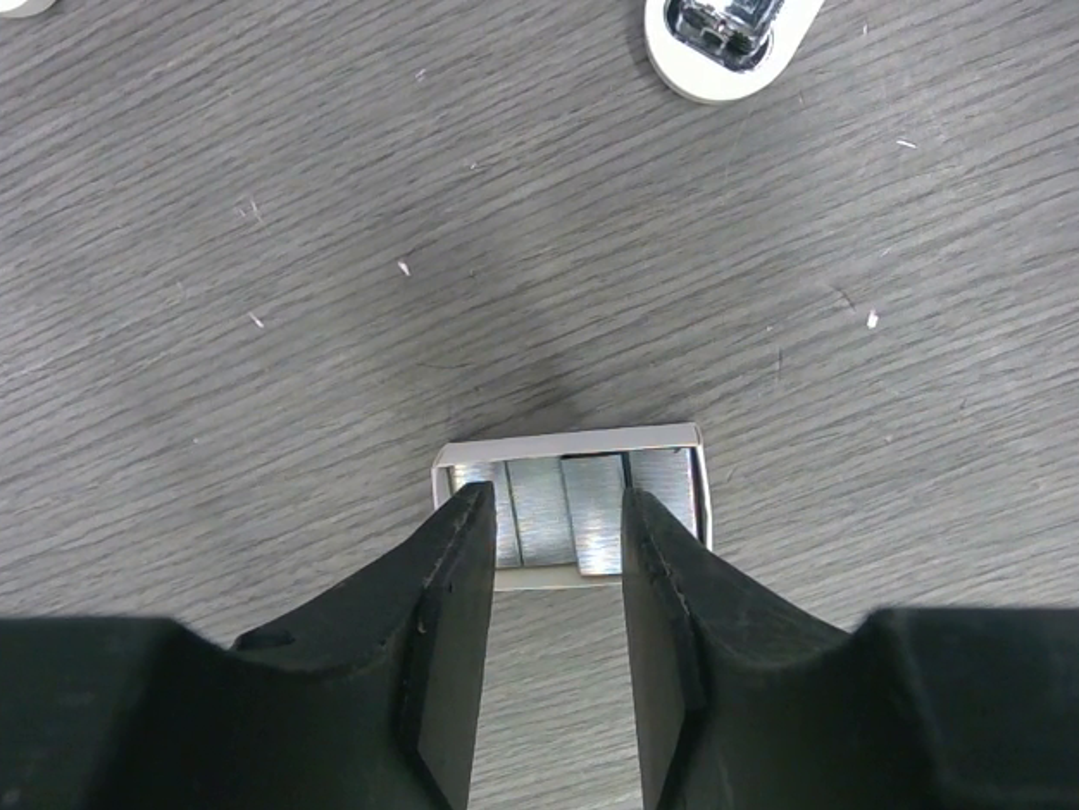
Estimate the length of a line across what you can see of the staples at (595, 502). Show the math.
True span ≈ 2.6 cm
Opposite edges: (592, 457), (602, 574)
Apparent span = √((602 − 592)² + (574 − 457)²) = 117 px
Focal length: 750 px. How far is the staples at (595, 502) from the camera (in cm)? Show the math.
Distance from the camera = focal length × true span ÷ apparent span = 750 × 2.6 ÷ 117 = 16.7 cm
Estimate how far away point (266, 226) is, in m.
0.151
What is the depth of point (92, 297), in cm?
15.9
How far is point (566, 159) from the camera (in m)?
0.143
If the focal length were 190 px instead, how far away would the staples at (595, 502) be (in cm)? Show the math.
Distance from the camera = focal length × true span ÷ apparent span = 190 × 2.6 ÷ 117 = 4.2 cm
